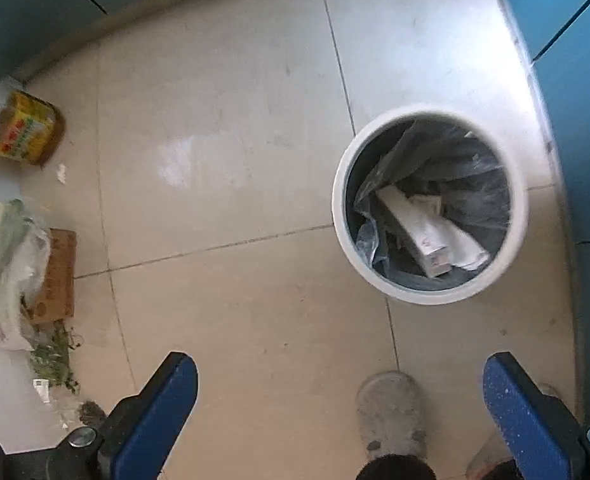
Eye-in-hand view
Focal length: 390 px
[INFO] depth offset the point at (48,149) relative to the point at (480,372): 14 centimetres
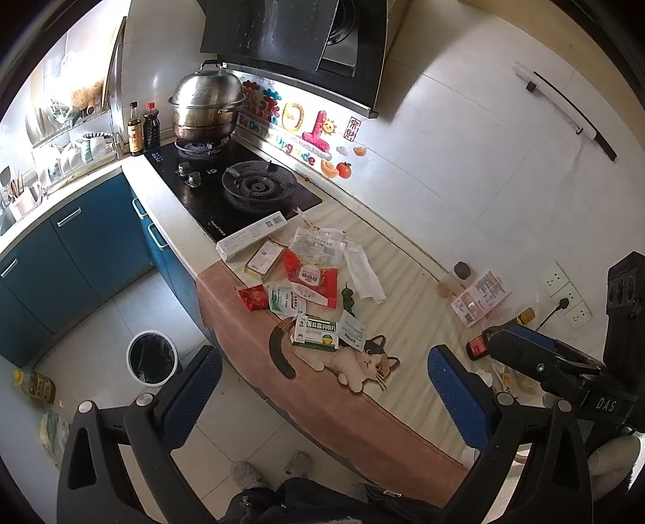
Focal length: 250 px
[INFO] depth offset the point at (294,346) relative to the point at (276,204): -23 centimetres
